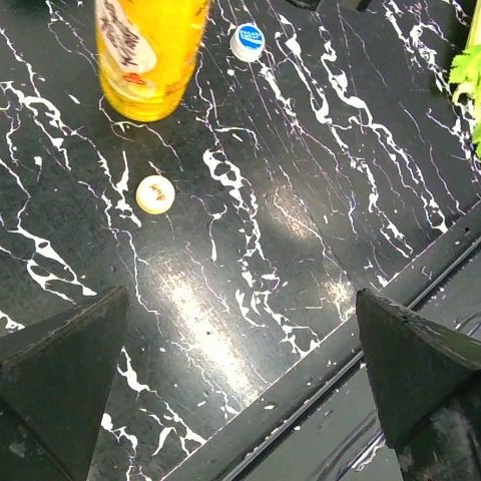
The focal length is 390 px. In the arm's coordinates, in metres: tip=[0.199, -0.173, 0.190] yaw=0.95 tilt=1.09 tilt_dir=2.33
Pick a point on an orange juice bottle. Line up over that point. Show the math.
Orange juice bottle: pixel (148, 39)
Going straight down, the gripper lands at: (166, 307)
Offset right in the image ≈ -0.035 m
Offset up in the image ≈ 0.157 m
Image right, in the arm's axes = (cos(yaw), sin(yaw)) = (cos(0.95), sin(0.95)) = (0.582, 0.813)
Image up, in the arm's axes = (-sin(yaw), cos(yaw)) = (-0.813, 0.582)
Move = offset right × image right + offset up × image up = -0.035 × (0.582, 0.813) + 0.157 × (-0.813, 0.582) = (-0.148, 0.063) m
New position = tip + move = (0.199, -0.173) + (-0.148, 0.063) = (0.051, -0.110) m
Length of the move = √((-0.148)² + 0.063²) = 0.161 m
Lined up before moving (within 0.02 m)? 0.161 ≥ 0.02, so no
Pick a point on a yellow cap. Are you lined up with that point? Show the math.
Yellow cap: pixel (155, 190)
Going straight down, the gripper lands at: (166, 307)
Offset right in the image ≈ -0.015 m
Offset up in the image ≈ 0.093 m
Image right, in the arm's axes = (cos(yaw), sin(yaw)) = (cos(0.95), sin(0.95)) = (0.582, 0.813)
Image up, in the arm's axes = (-sin(yaw), cos(yaw)) = (-0.813, 0.582)
Move = offset right × image right + offset up × image up = -0.015 × (0.582, 0.813) + 0.093 × (-0.813, 0.582) = (-0.084, 0.042) m
New position = tip + move = (0.199, -0.173) + (-0.084, 0.042) = (0.115, -0.131) m
Length of the move = √((-0.084)² + 0.042²) = 0.094 m
Lined up (within 0.02 m)? 0.094 ≥ 0.02, so no
